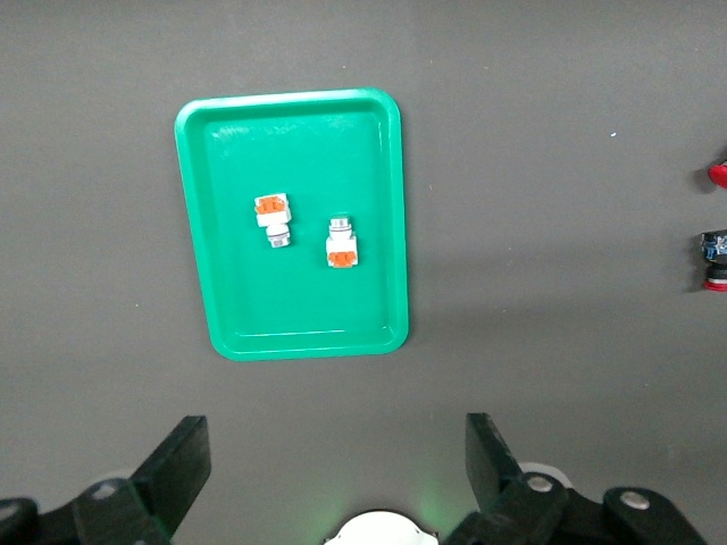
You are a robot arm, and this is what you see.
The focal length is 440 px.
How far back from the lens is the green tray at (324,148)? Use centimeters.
54.3
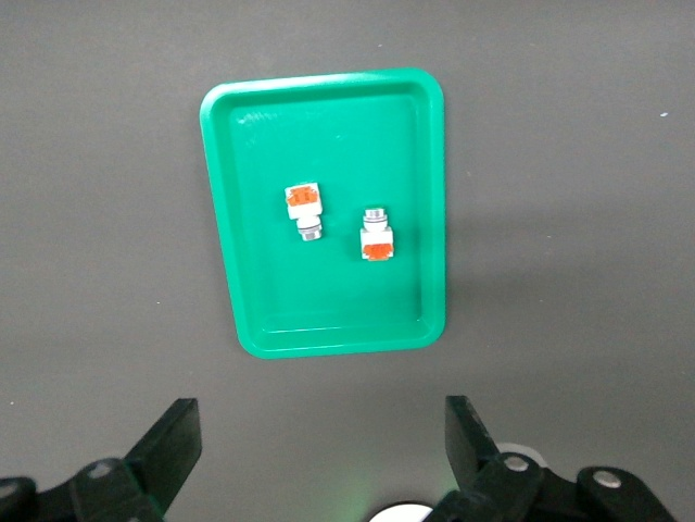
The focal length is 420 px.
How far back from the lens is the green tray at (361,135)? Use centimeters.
48.8
